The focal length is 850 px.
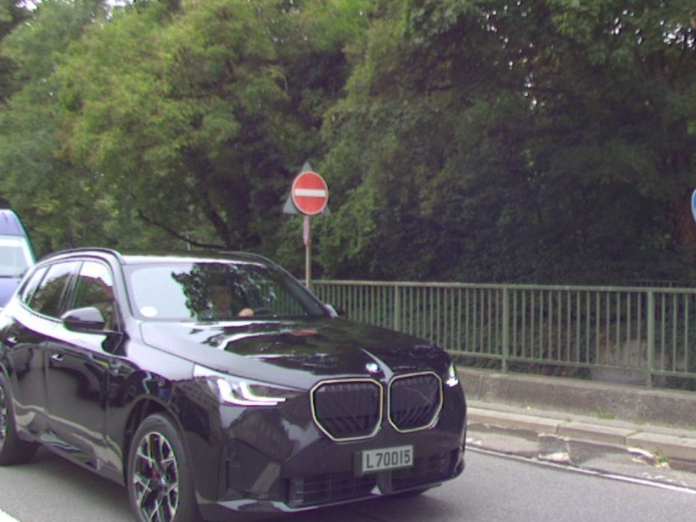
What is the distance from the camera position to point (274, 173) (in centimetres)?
2245

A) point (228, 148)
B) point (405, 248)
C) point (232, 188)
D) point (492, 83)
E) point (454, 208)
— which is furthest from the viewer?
point (232, 188)

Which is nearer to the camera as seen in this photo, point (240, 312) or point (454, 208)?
point (240, 312)

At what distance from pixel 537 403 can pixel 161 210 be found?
2128 centimetres

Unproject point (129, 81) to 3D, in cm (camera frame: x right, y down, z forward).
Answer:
(-491, -398, 2016)

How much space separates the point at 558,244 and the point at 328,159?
221 inches

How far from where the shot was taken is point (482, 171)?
17.7m

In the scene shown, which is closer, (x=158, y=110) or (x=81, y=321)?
(x=81, y=321)

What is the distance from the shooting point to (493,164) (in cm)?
1780

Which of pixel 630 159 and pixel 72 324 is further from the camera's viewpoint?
pixel 630 159

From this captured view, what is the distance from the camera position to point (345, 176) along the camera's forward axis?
66.7 feet

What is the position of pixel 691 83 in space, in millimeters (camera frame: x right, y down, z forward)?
(6482, -3250, 15334)

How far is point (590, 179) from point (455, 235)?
620 cm

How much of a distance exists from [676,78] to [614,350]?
4.92 m

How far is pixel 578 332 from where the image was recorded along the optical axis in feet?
52.0

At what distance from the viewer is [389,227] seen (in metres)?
18.9

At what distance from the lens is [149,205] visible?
92.9 ft

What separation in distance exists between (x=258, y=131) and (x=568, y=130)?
28.5 ft

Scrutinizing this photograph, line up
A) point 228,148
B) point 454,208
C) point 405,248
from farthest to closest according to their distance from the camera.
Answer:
point 228,148 → point 405,248 → point 454,208

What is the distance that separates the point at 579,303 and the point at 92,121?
12.5 m

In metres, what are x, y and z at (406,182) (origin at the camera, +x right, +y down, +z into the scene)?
(1.27, -1.60, 17.76)

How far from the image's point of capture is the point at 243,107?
22.1 meters

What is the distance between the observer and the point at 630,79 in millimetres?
10668
